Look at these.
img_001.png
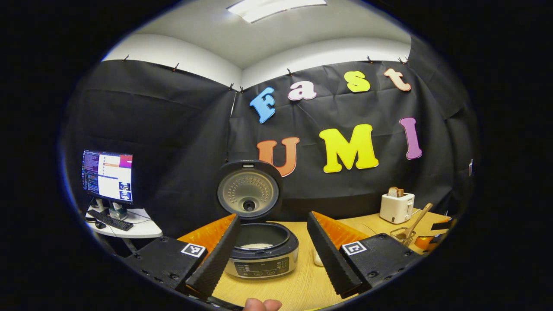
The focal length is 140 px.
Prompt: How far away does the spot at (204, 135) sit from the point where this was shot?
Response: Around 0.946 metres.

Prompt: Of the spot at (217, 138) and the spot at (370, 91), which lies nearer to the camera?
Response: Going with the spot at (370, 91).

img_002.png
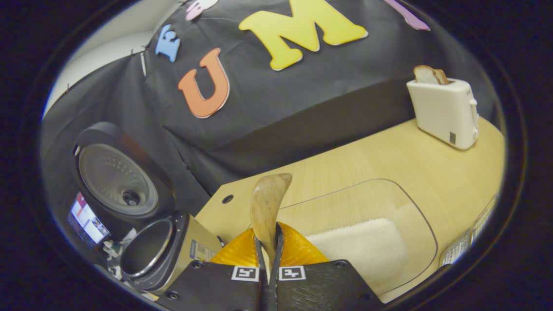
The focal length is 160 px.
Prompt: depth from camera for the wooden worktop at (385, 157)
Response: It's about 0.364 metres away.

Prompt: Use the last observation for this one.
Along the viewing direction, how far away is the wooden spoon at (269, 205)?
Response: About 0.110 metres from the camera.

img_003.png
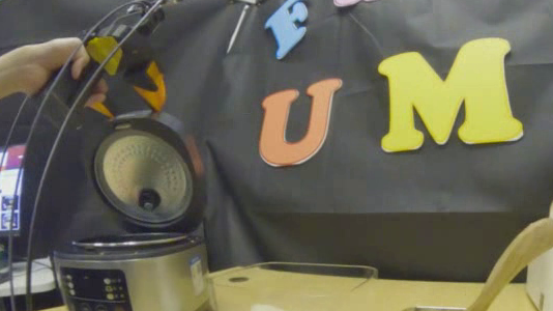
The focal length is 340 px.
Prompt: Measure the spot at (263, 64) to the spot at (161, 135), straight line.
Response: roughly 0.869 metres

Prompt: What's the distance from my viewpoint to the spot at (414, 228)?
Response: 0.729 metres or so.

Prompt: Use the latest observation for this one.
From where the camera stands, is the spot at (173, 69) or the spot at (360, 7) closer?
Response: It looks like the spot at (360, 7) is nearer.

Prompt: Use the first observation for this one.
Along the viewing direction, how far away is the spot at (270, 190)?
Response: The depth is 0.425 metres.

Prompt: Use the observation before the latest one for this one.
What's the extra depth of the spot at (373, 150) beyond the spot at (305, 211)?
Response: 0.095 metres, approximately.

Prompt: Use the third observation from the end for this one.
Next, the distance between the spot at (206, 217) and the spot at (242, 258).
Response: That's roughly 0.808 metres.

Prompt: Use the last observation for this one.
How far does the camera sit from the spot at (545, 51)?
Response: Estimated at 0.575 metres.

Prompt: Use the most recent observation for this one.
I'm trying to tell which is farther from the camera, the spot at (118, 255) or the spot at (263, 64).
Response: That would be the spot at (263, 64).

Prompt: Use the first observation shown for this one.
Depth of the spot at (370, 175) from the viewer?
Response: Maybe 0.608 metres.

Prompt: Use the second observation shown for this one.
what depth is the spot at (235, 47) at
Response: The camera is 0.479 metres from the spot at (235, 47).

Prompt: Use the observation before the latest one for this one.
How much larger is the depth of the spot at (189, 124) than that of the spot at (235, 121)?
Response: The spot at (189, 124) sits 0.105 metres further back.

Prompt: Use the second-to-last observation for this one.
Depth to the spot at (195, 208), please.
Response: It's 0.943 metres away.

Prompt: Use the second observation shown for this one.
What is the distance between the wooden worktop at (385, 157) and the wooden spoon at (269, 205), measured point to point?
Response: ~0.400 metres

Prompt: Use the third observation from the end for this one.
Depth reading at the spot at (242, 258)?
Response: 0.198 metres, roughly.

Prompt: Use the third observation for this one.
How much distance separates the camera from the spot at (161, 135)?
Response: Maybe 0.596 metres.

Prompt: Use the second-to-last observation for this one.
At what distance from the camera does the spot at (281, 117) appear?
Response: 0.550 metres from the camera.

